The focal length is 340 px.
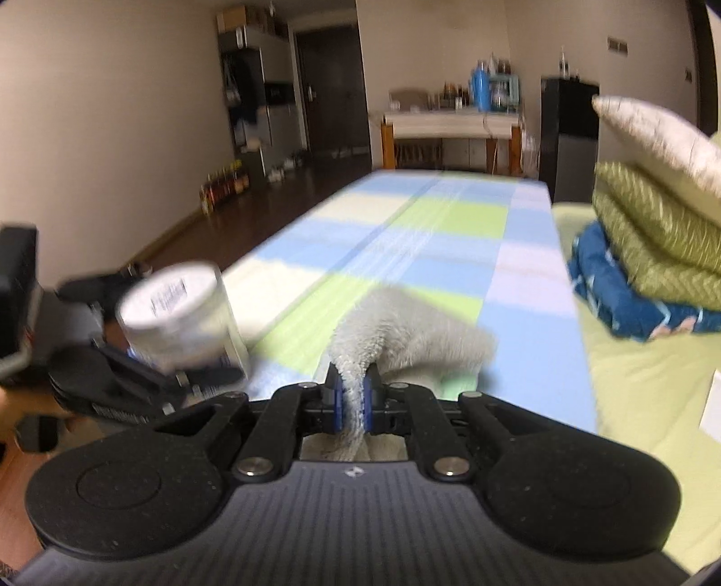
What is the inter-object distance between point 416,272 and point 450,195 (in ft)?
0.97

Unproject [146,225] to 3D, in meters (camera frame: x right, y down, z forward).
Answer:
(-1.704, -0.538, 2.330)

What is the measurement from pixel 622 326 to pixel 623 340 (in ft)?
0.12

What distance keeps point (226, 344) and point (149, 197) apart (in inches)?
109.50

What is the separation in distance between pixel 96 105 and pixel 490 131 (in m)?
2.82

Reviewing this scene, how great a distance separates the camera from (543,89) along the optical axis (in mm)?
1663

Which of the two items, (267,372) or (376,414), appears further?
(267,372)

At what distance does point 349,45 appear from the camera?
12.913ft

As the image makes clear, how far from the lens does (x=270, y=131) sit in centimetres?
384.5

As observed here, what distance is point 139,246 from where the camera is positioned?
7.412 ft

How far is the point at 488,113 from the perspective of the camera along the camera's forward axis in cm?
198.2

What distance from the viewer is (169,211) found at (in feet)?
8.52

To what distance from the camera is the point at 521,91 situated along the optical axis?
8.683ft

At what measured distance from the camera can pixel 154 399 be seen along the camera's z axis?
0.16 metres

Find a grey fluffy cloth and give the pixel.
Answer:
[406,338]

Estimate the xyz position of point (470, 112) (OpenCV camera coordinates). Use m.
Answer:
(0.813, -1.265, 2.029)

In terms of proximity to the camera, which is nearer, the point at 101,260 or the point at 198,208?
the point at 101,260

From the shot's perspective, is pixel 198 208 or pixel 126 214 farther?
pixel 198 208
